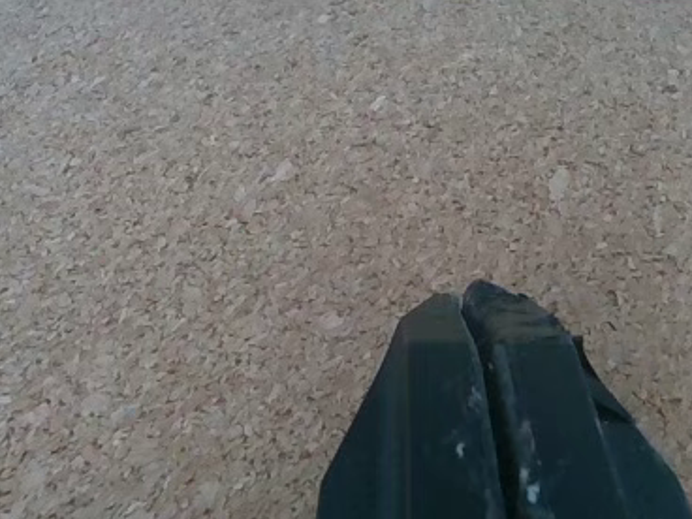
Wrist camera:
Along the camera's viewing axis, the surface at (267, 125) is 5.7 in out.
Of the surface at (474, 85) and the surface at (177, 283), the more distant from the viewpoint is the surface at (474, 85).
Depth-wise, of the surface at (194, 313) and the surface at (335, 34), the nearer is the surface at (194, 313).
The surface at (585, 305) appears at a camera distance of 4.2 in.
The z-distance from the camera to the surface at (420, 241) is 4.7 in.
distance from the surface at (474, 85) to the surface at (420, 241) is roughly 1.7 in
